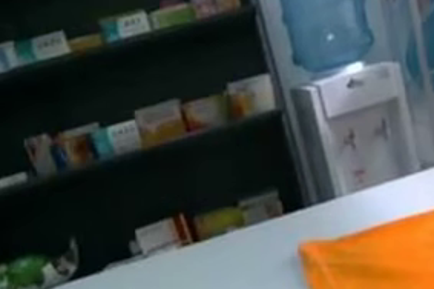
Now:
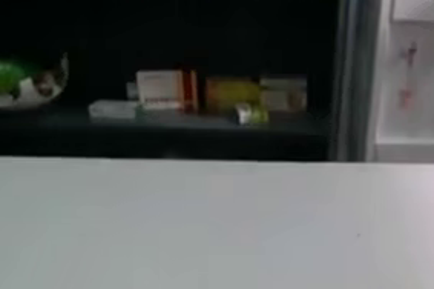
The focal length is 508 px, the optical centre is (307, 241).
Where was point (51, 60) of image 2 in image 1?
[62, 247]
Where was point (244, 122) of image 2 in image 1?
hidden
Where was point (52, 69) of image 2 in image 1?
[65, 253]
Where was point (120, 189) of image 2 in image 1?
[161, 271]
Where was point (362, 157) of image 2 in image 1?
hidden
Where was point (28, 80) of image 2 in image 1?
[48, 265]
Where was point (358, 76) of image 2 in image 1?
[317, 171]
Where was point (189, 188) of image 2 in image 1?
[207, 255]
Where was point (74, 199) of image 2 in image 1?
[133, 285]
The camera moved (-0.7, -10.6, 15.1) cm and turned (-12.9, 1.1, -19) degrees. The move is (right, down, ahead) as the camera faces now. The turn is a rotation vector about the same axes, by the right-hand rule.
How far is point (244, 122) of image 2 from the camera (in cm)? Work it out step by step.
Same point in image 1: hidden, so can't triangulate
Depth ≈ 145.4 cm
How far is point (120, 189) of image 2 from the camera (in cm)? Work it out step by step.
Same point in image 1: (161, 271)
Lens distortion: small
Corrected for the turn = (161, 271) rotated by (12.9, -1.1, 19) degrees = (164, 105)
Parallax in y = 105 − 189 = -84 px
Pixels from centre = 105 − 241 = -136 px
Depth = (focal length × move down − pixels from centre × move ahead) / parallax = (508 × (-10.6) − (-136) × 15.1) / (-84) = (-5384.8 − (-2053.6)) / (-84) = -3331.2 / (-84) = 39.7 cm
